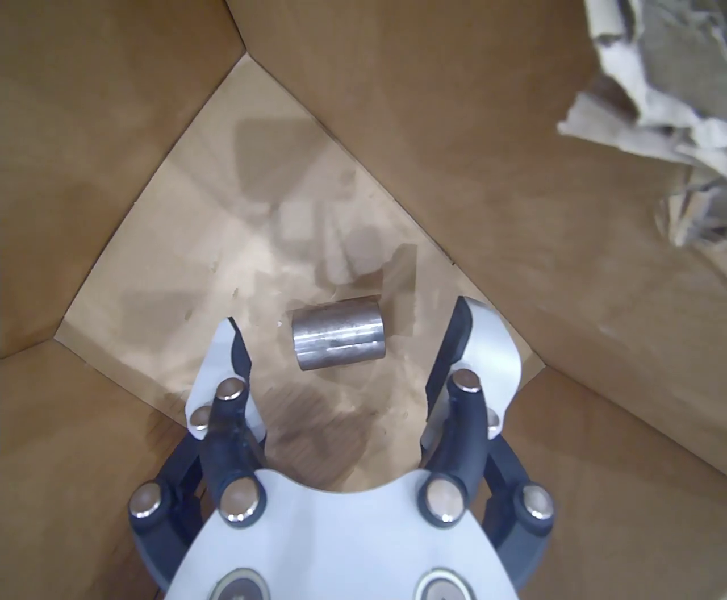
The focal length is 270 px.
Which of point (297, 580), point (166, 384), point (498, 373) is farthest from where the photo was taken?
point (166, 384)

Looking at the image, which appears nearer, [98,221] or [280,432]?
[98,221]

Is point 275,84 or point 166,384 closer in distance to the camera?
point 275,84

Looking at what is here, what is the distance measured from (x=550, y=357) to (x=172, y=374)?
265mm

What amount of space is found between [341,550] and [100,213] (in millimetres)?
180

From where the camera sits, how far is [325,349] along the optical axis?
15.8cm

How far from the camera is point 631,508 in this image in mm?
123

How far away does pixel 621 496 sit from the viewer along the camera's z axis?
129 mm

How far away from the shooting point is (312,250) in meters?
0.177

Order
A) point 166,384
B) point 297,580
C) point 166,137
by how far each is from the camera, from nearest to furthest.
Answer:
point 297,580, point 166,137, point 166,384

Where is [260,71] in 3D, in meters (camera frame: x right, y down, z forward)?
(-0.055, -0.132, 0.150)

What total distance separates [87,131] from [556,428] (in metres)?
0.293

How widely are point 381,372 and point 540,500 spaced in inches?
5.54

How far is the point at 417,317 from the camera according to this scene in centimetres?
19.6

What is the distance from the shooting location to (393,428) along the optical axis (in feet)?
0.710

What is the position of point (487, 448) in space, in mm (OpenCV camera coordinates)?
(32, 36, 66)

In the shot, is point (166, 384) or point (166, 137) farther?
point (166, 384)

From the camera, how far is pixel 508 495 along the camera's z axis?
7.1 cm

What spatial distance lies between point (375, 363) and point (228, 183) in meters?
0.153

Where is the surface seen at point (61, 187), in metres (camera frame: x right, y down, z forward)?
(-0.121, -0.046, 0.102)

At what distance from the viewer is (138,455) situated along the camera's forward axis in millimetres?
163

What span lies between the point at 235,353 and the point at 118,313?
13.6cm

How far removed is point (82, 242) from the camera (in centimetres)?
13.8
